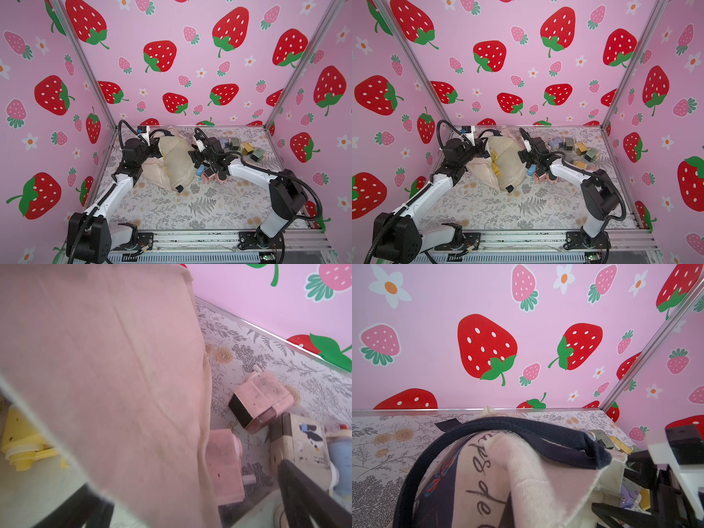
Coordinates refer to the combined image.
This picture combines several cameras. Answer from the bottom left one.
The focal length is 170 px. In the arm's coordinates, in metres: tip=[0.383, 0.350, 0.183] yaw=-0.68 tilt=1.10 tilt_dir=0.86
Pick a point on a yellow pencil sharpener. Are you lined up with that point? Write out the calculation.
Yellow pencil sharpener: pixel (23, 445)
Where the gripper would land if lowered straight down: (190, 492)
Gap right in the image ≈ -0.215 m
Gap up in the image ≈ 0.041 m
Image right, in the arm's axes = (cos(yaw), sin(yaw)) = (cos(-0.68), sin(-0.68)) = (0.778, -0.629)
Image up, in the arm's axes = (-sin(yaw), cos(yaw)) = (0.629, 0.778)
Move = gap right × image right + gap up × image up = -0.215 × (0.778, -0.629) + 0.041 × (0.629, 0.778) = (-0.141, 0.167) m
New position = tip + move = (0.383, 0.350) + (-0.141, 0.167) = (0.242, 0.517) m
Distance to move = √((-0.141)² + 0.167²) = 0.219 m
Lined up (within 0.02 m)? 0.219 ≥ 0.02, so no
